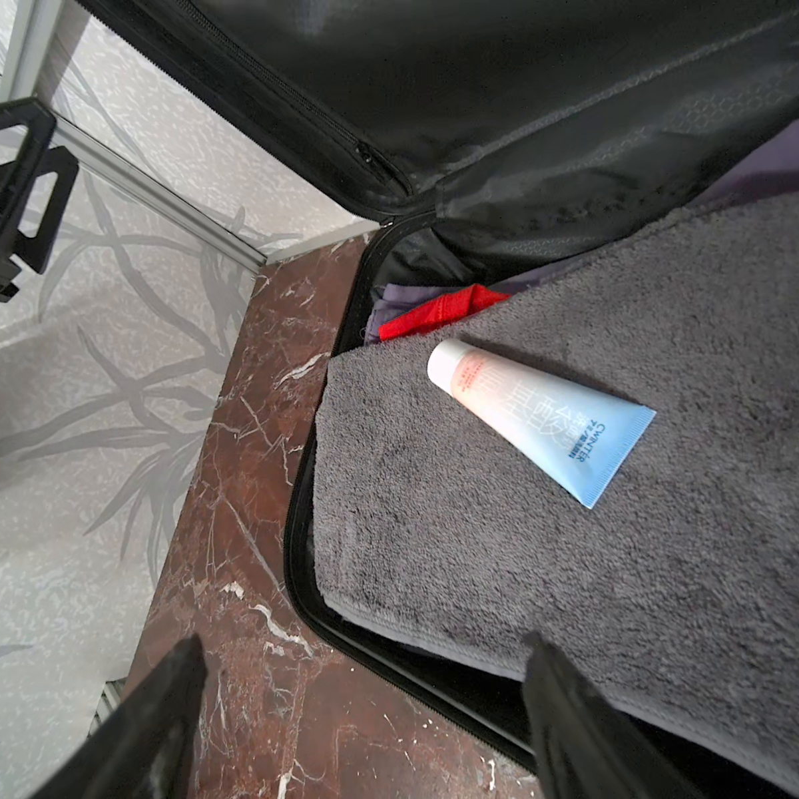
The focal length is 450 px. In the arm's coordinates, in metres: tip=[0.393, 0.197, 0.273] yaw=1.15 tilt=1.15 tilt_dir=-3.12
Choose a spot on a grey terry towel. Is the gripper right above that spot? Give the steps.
Grey terry towel: at (726, 594)
Going straight down, the gripper lands at: (611, 662)
Error right in the picture ≈ 0.050 m
Error up in the picture ≈ 0.021 m
Picture right, in the arm's axes = (cos(yaw), sin(yaw)) = (cos(1.15), sin(1.15)) = (0.408, 0.913)
Picture up, in the arm's axes = (-sin(yaw), cos(yaw)) = (-0.913, 0.408)
Move = error right * picture right + error up * picture up = 0.050 * (0.408, 0.913) + 0.021 * (-0.913, 0.408) = (0.001, 0.054) m
Goal = tip + move = (0.393, 0.197) + (0.001, 0.054) = (0.394, 0.251) m
Length of the move = sqrt(0.001^2 + 0.054^2) = 0.054 m
Lined up (within 0.02 m)? 0.054 >= 0.02, so no
